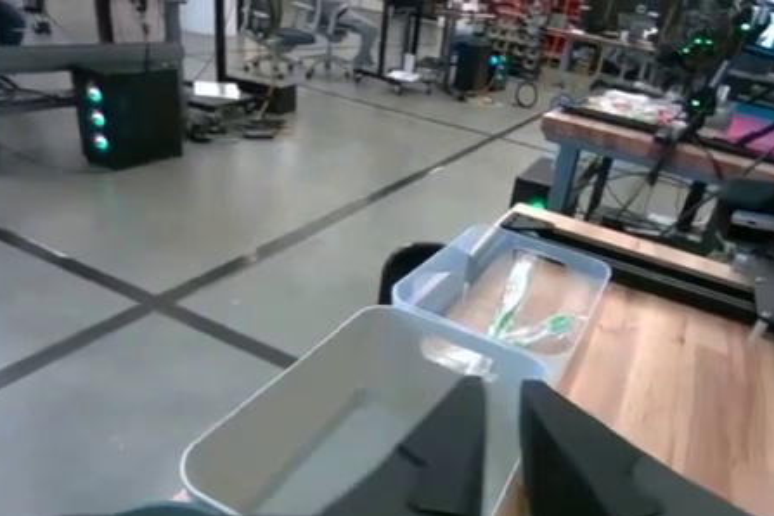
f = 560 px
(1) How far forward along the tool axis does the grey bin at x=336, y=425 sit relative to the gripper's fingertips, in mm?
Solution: 241 mm.
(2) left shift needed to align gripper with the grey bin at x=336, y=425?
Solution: Yes.
